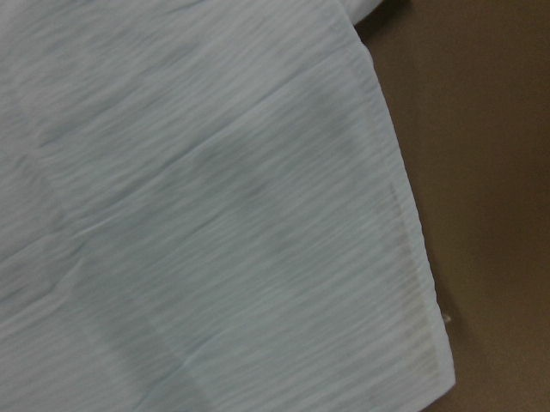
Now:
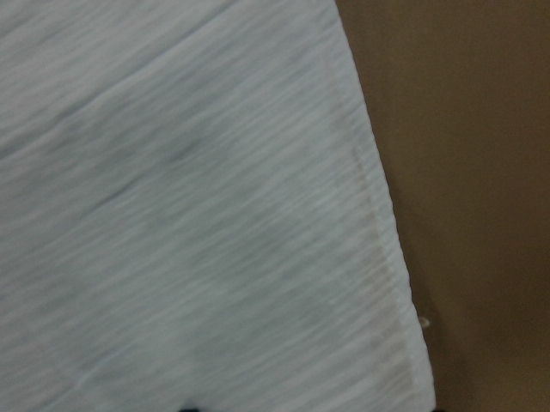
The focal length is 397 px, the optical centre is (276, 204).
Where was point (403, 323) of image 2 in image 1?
[430, 319]
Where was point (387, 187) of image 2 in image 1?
[416, 214]
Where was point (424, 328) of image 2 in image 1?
[446, 323]
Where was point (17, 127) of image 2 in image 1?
[134, 172]
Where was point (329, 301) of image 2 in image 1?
[372, 302]
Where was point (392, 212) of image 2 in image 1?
[421, 232]
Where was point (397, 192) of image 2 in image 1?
[425, 217]
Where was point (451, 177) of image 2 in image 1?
[468, 205]
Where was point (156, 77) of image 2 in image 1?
[236, 132]
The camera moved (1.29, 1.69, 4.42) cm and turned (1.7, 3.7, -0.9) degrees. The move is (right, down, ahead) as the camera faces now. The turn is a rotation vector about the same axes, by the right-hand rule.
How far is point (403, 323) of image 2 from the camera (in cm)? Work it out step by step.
Match in image 1: (430, 319)
Lens distortion: small
With the camera's turn undone = (430, 319) rotated by (-1.7, -3.7, 0.9) degrees = (401, 331)
Parallax in y = 331 - 323 = 8 px, too small to triangulate
Depth by eye ≈ 14.2 cm
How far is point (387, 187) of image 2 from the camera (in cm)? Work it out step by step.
Match in image 1: (416, 214)
Lens distortion: small
With the camera's turn undone = (416, 214) rotated by (-1.7, -3.7, 0.9) degrees = (388, 227)
Parallax in y = 227 - 187 = 40 px
Pixels from centre = 227 - 204 = 23 px
Depth = (focal length * move down - pixels from centre * move ahead) / parallax = (397 * 1.69 - 23 * 4.42) / 40 = (670.93 - 101.66) / 40 = 569.27 / 40 = 14.2 cm
